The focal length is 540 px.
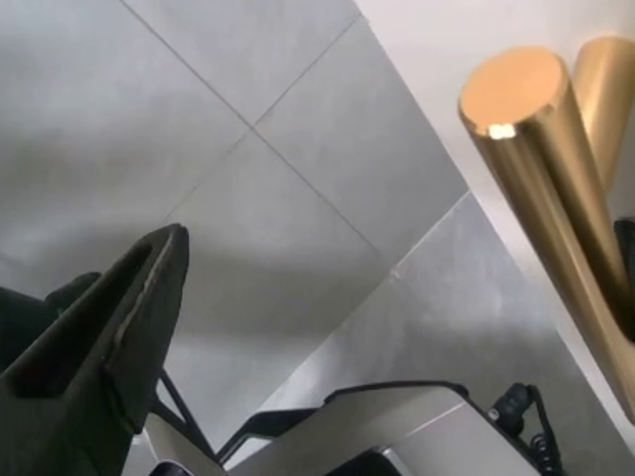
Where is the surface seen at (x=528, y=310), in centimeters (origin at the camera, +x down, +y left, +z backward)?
(10.9, -31.5, -78.3)

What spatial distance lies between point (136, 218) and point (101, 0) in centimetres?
25.2

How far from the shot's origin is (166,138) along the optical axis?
0.644 m

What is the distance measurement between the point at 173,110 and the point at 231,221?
0.174 m

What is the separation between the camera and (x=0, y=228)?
25.75 inches

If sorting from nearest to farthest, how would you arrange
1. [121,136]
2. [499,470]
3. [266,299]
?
[499,470]
[121,136]
[266,299]

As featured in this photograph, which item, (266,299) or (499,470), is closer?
(499,470)

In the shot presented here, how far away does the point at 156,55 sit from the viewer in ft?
1.927

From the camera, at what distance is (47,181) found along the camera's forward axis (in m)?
0.637

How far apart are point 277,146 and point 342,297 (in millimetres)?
325

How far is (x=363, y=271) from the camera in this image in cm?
90.8

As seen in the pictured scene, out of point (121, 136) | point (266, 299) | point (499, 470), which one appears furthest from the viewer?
point (266, 299)

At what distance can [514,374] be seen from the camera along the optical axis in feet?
2.474

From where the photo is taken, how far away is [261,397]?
38.63 inches

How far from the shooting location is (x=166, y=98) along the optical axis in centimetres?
61.6

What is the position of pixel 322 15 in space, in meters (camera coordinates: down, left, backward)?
(-0.255, -0.007, -0.624)

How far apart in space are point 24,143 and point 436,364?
62.5 cm

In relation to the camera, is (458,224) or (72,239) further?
(458,224)

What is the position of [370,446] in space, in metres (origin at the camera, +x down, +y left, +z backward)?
(0.216, -0.055, -0.548)

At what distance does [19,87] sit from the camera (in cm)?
57.0

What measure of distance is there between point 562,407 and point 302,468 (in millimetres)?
371

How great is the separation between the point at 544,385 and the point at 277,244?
42.8 centimetres
